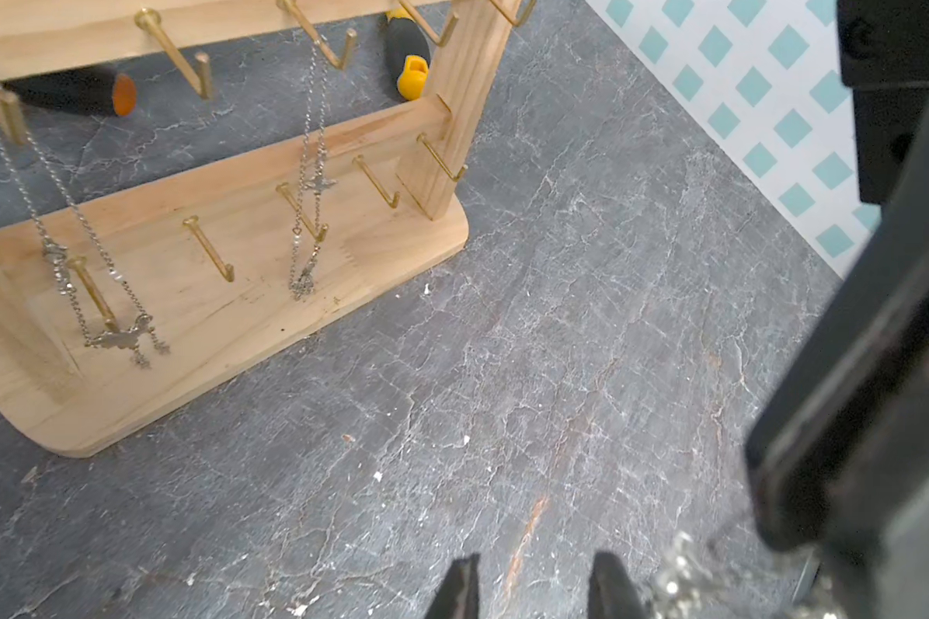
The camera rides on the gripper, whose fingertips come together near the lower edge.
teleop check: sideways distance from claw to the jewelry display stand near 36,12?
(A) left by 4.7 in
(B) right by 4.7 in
(A) left by 4.7 in
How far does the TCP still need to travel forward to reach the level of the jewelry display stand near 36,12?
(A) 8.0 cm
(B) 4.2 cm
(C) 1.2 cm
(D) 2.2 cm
(A) 8.0 cm
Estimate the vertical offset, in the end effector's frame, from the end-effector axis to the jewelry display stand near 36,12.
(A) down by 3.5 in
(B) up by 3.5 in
(B) up by 3.5 in
